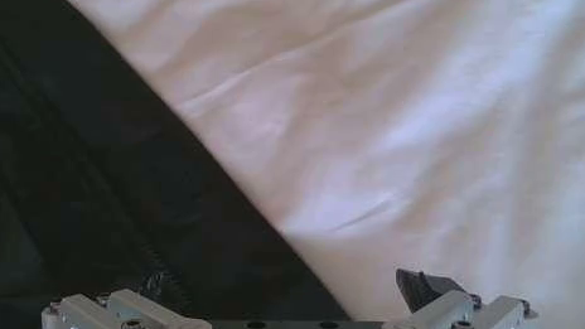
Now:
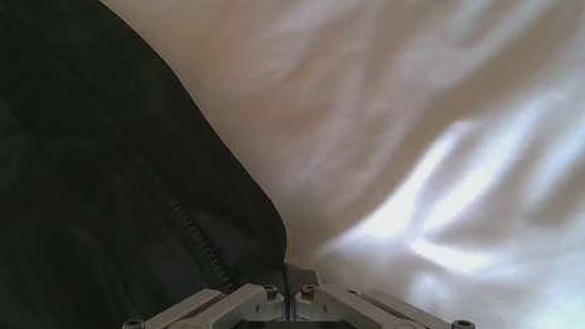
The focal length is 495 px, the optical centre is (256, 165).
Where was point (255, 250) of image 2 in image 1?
out of view
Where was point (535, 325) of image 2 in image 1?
out of view
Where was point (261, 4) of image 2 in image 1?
[356, 98]
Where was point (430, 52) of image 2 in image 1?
out of view
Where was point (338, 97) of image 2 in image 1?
[475, 269]
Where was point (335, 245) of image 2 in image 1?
out of view
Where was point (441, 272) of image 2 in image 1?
out of view
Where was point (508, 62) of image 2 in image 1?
out of view
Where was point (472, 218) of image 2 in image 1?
out of view
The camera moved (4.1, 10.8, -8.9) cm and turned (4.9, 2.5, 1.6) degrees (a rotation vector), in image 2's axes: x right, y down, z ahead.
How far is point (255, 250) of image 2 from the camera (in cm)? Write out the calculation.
In image 1: out of view, so can't triangulate
Depth ~ 26.5 cm
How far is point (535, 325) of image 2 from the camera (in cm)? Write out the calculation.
In image 1: out of view, so can't triangulate
Depth ~ 22.9 cm
